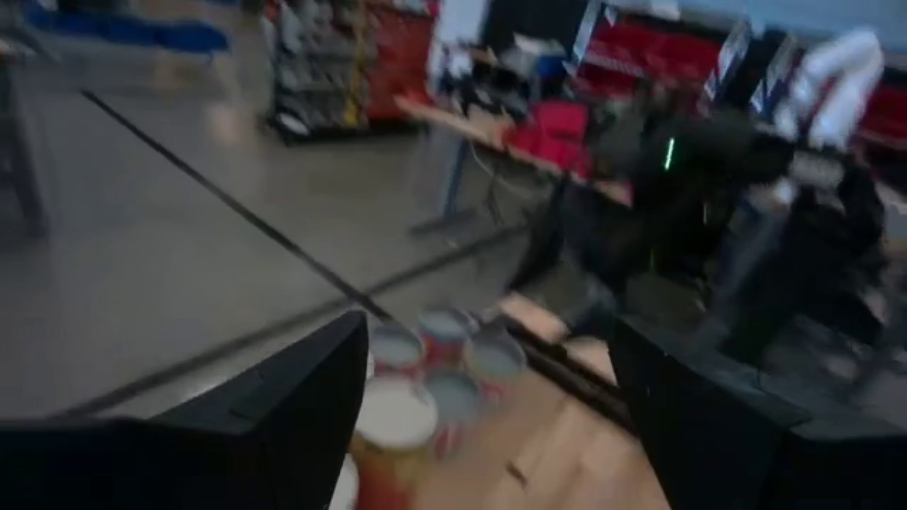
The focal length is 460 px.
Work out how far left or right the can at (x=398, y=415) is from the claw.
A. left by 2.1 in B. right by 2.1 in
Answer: A. left by 2.1 in
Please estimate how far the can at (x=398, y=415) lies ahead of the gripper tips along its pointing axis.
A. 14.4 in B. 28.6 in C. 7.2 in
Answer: C. 7.2 in
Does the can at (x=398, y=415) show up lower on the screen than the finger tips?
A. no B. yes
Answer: B. yes
